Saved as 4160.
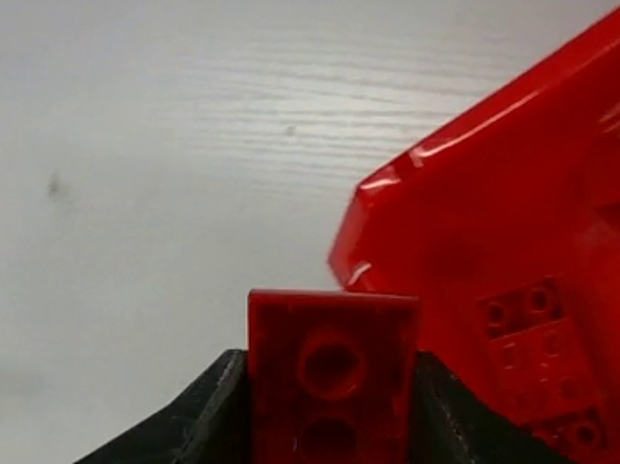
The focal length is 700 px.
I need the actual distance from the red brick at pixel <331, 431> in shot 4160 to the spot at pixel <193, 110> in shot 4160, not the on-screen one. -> As the crow flies, the red brick at pixel <331, 431> in shot 4160 to the spot at pixel <193, 110> in shot 4160 is 23.4 cm.
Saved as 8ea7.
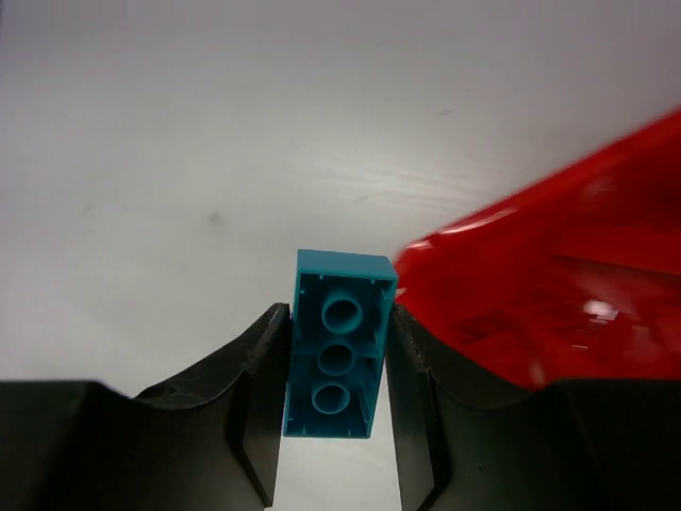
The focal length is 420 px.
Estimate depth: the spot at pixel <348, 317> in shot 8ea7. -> The spot at pixel <348, 317> in shot 8ea7 has a depth from the camera of 13.1 cm.
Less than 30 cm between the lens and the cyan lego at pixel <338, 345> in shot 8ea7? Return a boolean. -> True
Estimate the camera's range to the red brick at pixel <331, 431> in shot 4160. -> The red brick at pixel <331, 431> in shot 4160 is at a depth of 13.3 cm.
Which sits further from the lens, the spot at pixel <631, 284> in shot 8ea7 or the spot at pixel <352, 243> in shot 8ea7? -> From the camera's viewpoint, the farther of the spot at pixel <352, 243> in shot 8ea7 and the spot at pixel <631, 284> in shot 8ea7 is the spot at pixel <352, 243> in shot 8ea7.
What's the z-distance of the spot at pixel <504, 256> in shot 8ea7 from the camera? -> From where the picture was taken, the spot at pixel <504, 256> in shot 8ea7 is about 25.5 cm away.
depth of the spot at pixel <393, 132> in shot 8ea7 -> From where the picture was taken, the spot at pixel <393, 132> in shot 8ea7 is about 30.7 cm away.
